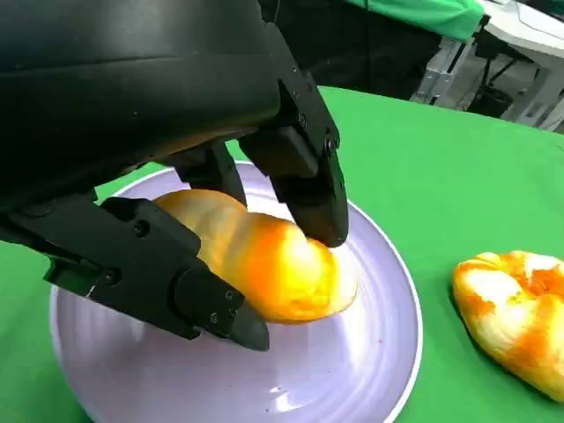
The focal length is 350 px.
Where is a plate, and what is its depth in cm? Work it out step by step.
Location: (341, 367)
Opposite edges: (76, 396), (417, 299)
Apparent span = √((417 − 76)² + (396 − 299)²) = 355 px
Real span ≈ 17.7 cm
Depth = focal length × real span ÷ apparent span = 350 × 17.7 ÷ 355 = 17.5 cm
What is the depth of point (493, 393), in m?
0.201
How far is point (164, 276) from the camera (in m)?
0.090
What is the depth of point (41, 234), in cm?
6.8
